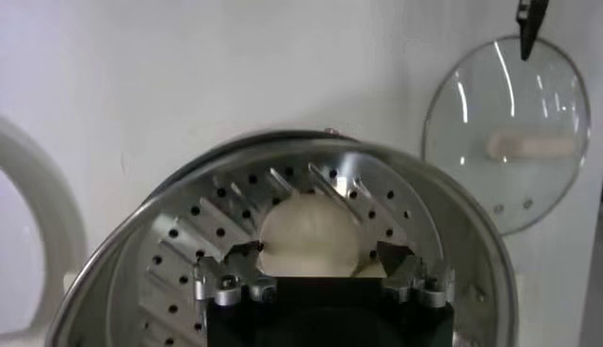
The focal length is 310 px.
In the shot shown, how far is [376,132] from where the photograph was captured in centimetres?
40.1

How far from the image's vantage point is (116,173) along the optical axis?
34.0 centimetres

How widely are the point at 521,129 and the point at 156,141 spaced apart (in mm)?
497

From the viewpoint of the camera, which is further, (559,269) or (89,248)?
(559,269)

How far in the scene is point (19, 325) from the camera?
0.34 m

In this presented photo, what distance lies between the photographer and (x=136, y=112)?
333 mm

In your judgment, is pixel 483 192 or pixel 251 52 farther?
pixel 483 192

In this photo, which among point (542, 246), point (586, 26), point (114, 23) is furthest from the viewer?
point (542, 246)

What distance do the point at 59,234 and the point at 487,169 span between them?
0.55 metres

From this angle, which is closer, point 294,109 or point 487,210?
point 294,109

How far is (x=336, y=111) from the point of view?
38.3 centimetres

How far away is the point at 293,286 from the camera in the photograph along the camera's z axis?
158 mm

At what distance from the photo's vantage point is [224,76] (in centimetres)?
34.6

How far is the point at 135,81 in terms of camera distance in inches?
12.87

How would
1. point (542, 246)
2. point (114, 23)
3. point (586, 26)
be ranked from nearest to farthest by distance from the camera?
point (114, 23) < point (586, 26) < point (542, 246)

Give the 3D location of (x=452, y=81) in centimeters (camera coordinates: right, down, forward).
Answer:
(19.9, -12.5, 41.2)

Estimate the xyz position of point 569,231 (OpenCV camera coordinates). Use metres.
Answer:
(0.447, 0.096, 0.517)

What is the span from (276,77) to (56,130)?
0.24 meters

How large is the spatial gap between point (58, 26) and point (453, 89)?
459mm

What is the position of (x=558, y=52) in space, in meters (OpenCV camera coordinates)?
(0.366, -0.177, 0.442)

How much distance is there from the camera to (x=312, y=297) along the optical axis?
150mm

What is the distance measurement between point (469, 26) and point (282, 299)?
426 mm

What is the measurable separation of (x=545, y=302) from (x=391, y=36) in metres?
0.53
